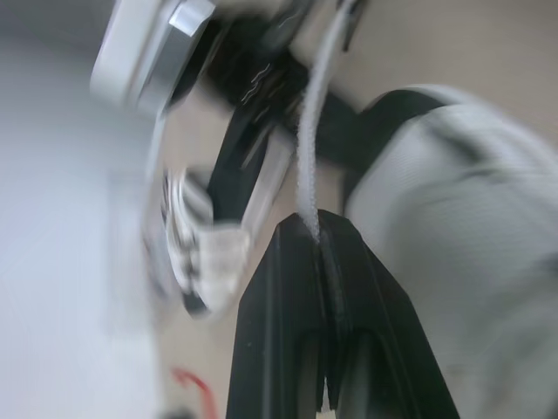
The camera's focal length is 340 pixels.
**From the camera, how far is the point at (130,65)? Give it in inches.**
4.1 in

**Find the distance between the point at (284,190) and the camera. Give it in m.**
0.280 m

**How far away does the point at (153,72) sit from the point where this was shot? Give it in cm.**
10.6 cm

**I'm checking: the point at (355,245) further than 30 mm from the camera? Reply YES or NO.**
YES

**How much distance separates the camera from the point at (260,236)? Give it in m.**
0.313 m

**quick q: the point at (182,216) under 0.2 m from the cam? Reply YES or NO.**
NO

